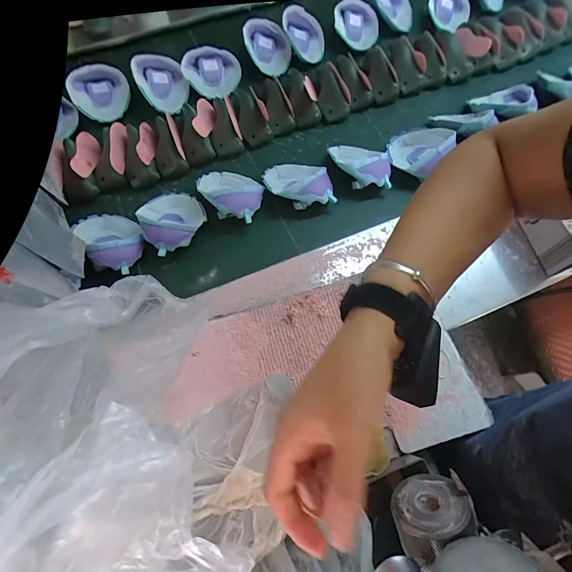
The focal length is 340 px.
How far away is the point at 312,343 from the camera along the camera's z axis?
1.931ft

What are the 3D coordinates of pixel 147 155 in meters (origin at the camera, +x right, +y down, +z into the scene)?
(-0.295, -0.279, 0.718)

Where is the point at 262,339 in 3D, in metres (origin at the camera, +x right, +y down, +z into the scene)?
(-0.042, 0.093, 0.584)

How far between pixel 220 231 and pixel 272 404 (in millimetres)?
472

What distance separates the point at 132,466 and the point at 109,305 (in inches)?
7.17

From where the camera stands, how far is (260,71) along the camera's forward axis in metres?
0.83

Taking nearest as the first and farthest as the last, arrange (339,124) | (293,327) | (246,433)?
(246,433) < (293,327) < (339,124)

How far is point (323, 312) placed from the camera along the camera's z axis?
60.6 cm

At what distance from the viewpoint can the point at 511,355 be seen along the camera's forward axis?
4.264 feet

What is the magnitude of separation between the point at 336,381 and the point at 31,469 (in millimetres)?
258

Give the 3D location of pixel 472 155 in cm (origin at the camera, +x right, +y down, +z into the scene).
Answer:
(16.5, -11.6, 29.7)

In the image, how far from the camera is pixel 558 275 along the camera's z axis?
2.055 ft

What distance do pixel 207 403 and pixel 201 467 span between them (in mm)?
264

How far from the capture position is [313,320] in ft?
1.97

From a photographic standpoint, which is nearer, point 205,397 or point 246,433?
point 246,433

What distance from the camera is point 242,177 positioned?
753 millimetres

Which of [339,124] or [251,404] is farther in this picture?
[339,124]

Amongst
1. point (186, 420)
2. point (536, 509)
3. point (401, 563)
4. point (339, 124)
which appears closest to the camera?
point (401, 563)

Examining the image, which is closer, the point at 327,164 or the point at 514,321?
the point at 327,164

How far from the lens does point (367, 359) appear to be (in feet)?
0.69

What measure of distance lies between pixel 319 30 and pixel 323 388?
3.148 ft

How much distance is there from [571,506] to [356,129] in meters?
0.81

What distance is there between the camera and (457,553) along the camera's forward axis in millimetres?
180
